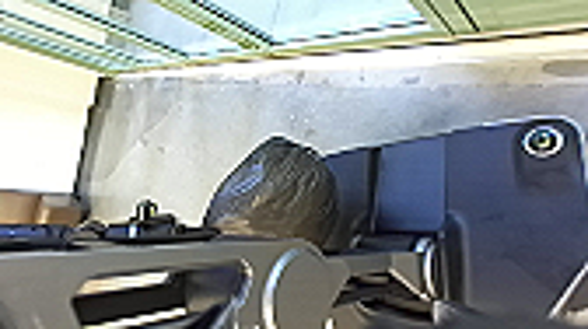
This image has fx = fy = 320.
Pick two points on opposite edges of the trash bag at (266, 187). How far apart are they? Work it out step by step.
Actual size ≈ 23.3 cm
Endpoints: (224, 181), (335, 197)
Apparent size = √((335 - 224)² + (197 - 181)²) = 112 px
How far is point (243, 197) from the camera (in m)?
0.543
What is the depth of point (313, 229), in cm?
63.0
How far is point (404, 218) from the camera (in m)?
0.703
